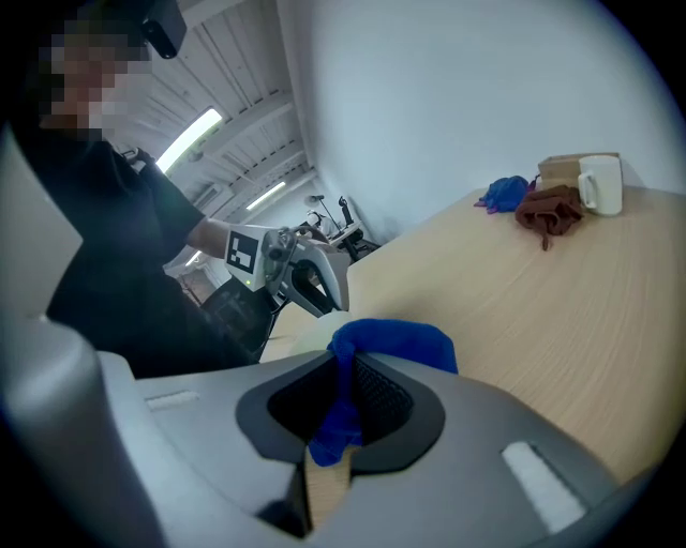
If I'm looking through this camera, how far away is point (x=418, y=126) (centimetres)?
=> 67.6 centimetres
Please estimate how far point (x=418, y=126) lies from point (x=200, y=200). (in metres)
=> 5.149 metres
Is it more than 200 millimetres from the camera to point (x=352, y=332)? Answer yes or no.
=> No
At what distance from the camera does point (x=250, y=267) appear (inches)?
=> 8.3 inches
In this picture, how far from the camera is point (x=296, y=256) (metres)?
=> 0.216 metres
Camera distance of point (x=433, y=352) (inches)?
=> 4.2 inches
